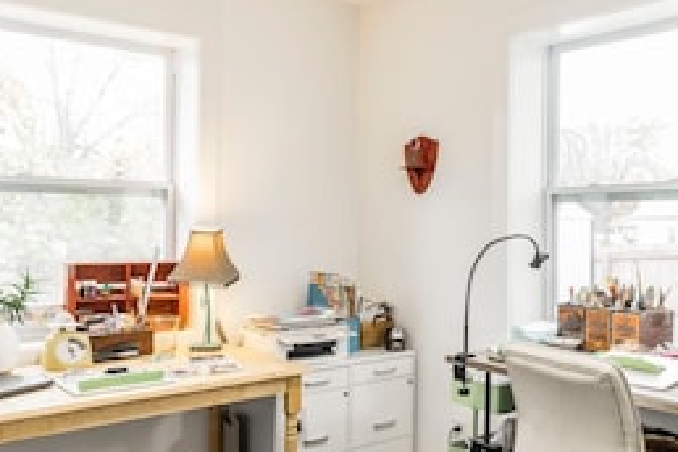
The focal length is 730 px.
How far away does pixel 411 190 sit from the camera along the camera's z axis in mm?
3637

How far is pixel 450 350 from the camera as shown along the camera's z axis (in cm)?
341

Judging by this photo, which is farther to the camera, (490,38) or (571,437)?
(490,38)

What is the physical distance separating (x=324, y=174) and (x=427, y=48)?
0.85 meters

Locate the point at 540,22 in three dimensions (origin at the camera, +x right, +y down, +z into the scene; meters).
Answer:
(0.85, -0.85, 2.96)

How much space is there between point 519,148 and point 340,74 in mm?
1198

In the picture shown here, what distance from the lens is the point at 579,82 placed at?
123 inches

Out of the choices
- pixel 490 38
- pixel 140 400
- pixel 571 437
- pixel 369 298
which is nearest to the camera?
pixel 571 437

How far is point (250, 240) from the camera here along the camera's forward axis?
12.0ft

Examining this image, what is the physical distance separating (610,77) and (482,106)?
22.9 inches

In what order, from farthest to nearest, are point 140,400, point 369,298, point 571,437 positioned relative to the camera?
point 369,298
point 140,400
point 571,437

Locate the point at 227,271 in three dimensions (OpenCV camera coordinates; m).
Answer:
(-0.45, 0.19, 3.21)

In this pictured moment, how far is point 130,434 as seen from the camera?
11.0 ft

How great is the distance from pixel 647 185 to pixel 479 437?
3.91ft

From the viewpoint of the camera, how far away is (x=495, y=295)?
10.5ft

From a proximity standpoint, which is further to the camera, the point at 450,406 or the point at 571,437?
the point at 450,406

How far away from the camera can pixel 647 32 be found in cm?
283

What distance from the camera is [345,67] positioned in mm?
3949

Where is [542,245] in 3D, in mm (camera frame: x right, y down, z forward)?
(937, 89, 3217)

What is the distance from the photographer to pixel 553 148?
10.6 feet

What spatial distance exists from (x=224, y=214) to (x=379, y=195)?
2.63 feet

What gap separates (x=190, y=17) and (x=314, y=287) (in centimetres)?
142
